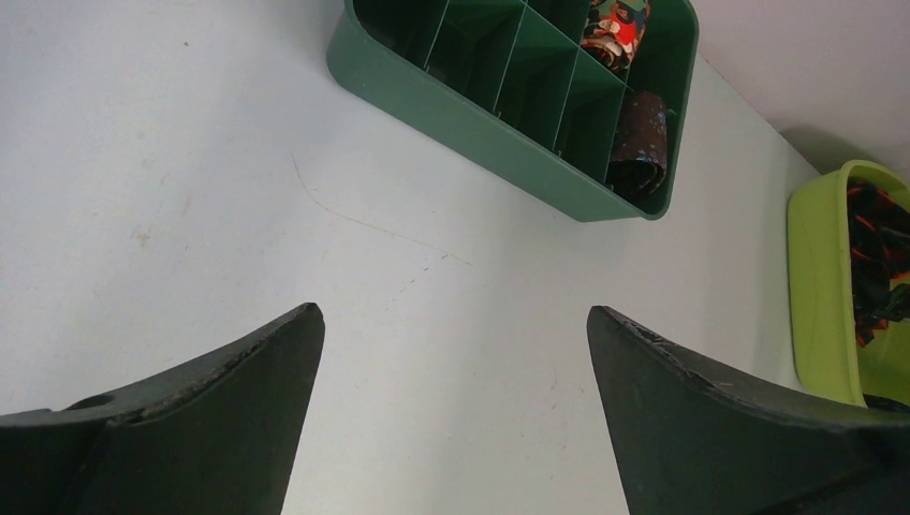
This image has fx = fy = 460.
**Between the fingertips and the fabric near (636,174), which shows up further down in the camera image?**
the fingertips

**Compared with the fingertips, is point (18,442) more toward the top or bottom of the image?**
bottom

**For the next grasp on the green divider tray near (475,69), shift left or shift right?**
right

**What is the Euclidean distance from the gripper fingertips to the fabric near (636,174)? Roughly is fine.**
0.32 m

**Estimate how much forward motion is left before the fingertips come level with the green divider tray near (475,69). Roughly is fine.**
0.29 m

